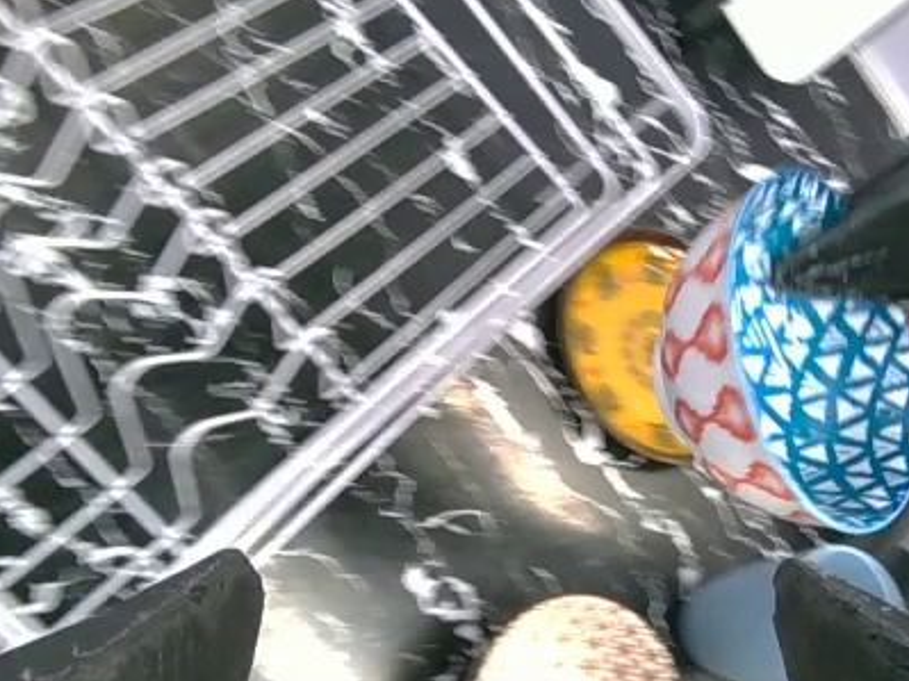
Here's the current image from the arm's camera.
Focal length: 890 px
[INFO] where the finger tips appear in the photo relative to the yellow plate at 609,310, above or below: below
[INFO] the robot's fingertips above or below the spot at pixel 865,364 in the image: below
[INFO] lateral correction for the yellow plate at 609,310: right
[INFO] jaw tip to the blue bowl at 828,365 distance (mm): 209
